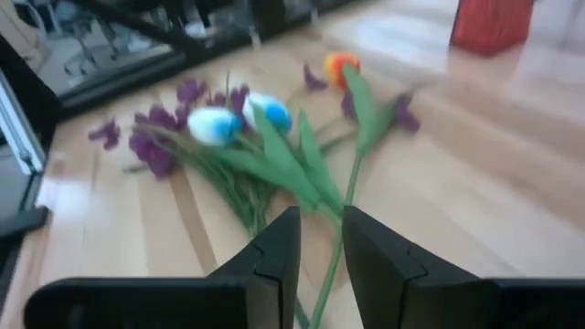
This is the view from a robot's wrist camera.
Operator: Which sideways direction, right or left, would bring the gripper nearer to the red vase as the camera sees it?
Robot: right
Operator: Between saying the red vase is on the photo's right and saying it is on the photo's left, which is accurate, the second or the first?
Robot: the first
